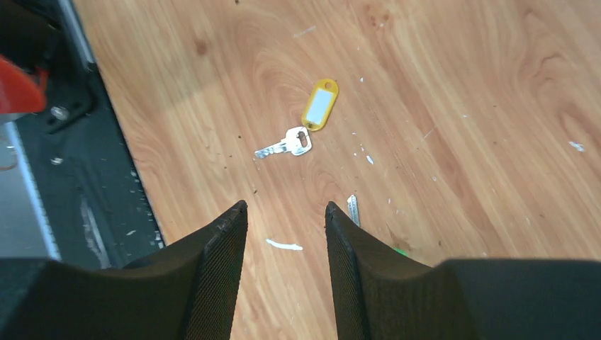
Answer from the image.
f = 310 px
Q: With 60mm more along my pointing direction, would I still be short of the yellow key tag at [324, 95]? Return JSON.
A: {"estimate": true}
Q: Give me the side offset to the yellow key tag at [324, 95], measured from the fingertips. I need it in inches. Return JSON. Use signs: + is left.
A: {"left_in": -1.1}
